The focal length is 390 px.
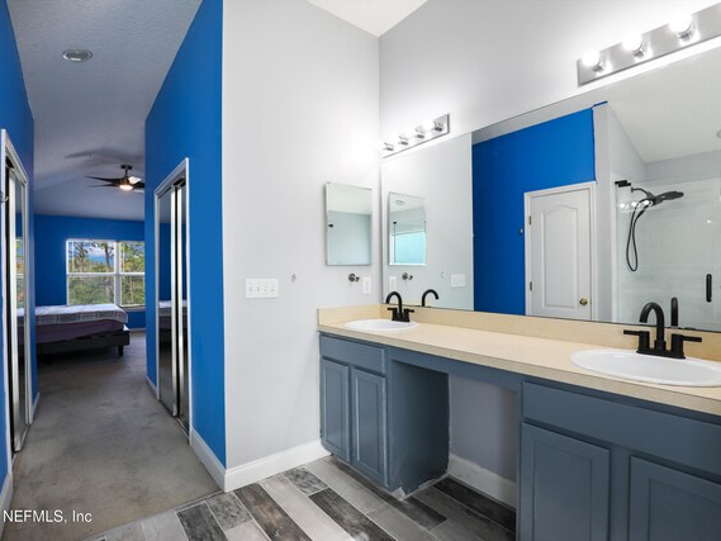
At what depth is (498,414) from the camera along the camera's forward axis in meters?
2.17

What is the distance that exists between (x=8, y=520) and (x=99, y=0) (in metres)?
3.02

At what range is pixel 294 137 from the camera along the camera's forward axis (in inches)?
99.8

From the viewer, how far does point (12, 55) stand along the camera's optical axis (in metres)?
2.58

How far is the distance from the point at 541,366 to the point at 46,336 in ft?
21.3

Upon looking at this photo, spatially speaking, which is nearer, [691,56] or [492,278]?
[691,56]

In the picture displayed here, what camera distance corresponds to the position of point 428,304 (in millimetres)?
2625

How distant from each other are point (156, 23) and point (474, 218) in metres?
2.57

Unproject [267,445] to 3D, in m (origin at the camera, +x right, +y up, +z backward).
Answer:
(-0.58, -1.10, -2.41)

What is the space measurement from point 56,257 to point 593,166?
32.4 ft

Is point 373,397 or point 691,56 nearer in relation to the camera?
point 691,56

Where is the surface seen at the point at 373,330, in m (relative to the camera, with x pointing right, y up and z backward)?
(0.08, -0.37, -2.37)

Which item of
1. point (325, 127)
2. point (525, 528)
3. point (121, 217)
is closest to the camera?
point (525, 528)

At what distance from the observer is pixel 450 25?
250 centimetres

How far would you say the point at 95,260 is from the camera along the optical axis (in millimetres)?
8675

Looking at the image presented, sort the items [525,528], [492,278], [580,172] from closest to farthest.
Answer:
1. [525,528]
2. [580,172]
3. [492,278]

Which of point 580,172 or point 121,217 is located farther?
point 121,217

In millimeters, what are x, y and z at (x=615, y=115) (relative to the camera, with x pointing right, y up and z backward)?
(1164, 707, -1773)

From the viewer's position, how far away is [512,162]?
2.18 metres

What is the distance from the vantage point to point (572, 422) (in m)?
1.35

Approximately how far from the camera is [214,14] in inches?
91.8

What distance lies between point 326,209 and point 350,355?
3.30ft

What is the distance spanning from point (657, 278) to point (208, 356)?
96.4 inches
